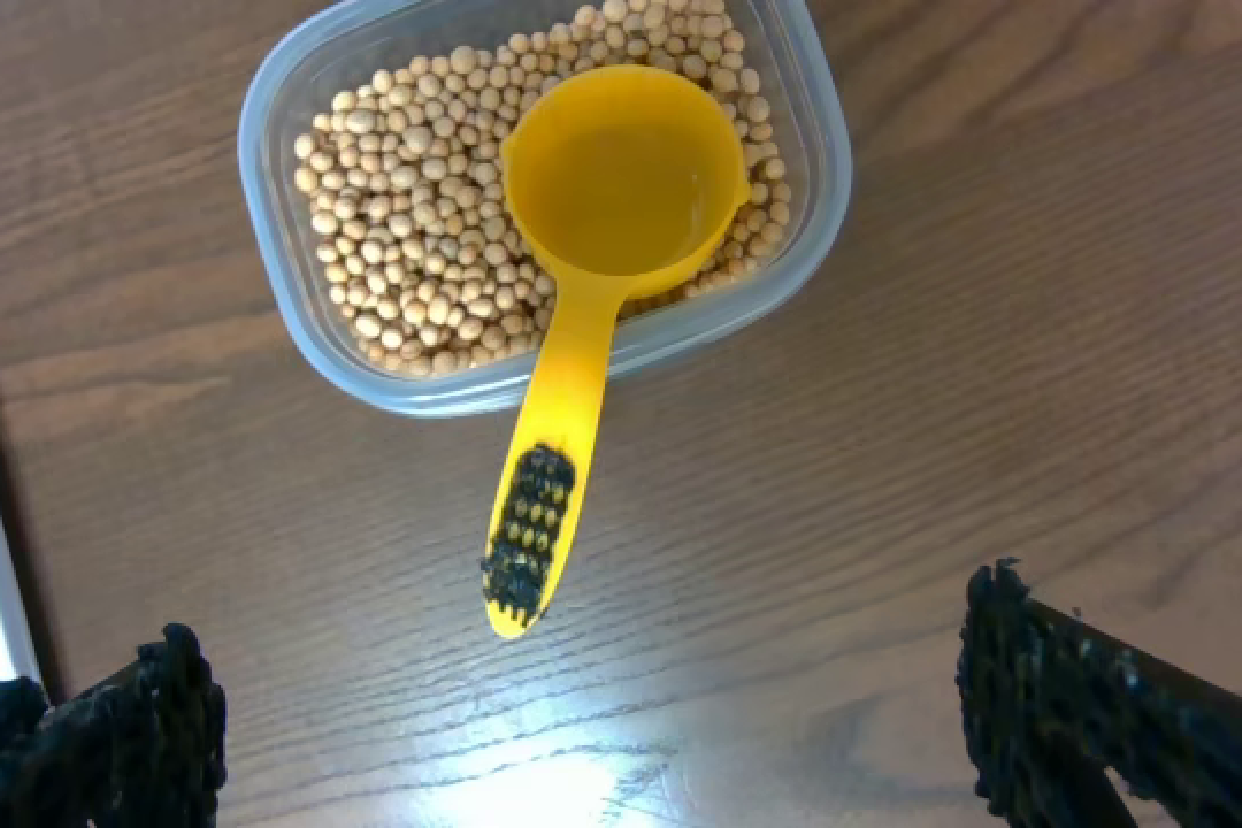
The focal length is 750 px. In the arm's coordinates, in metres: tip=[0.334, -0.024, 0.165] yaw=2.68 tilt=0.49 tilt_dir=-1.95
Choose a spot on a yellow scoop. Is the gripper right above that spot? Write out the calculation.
Yellow scoop: at (622, 152)
Where the gripper would land: (584, 538)
Gap right in the image ~ 0.012 m
Gap up in the image ~ 0.117 m
Image right, in the arm's axes = (cos(yaw), sin(yaw)) = (cos(2.68), sin(2.68)) = (-0.895, 0.445)
Image up, in the arm's axes = (-sin(yaw), cos(yaw)) = (-0.445, -0.895)
Move = gap right * image right + gap up * image up = 0.012 * (-0.895, 0.445) + 0.117 * (-0.445, -0.895) = (-0.063, -0.099) m
Target = tip + move = (0.334, -0.024) + (-0.063, -0.099) = (0.271, -0.123) m
Length of the move = sqrt((-0.063)**2 + (-0.099)**2) = 0.117 m
Lined up (within 0.02 m)? 0.117 >= 0.02, so no
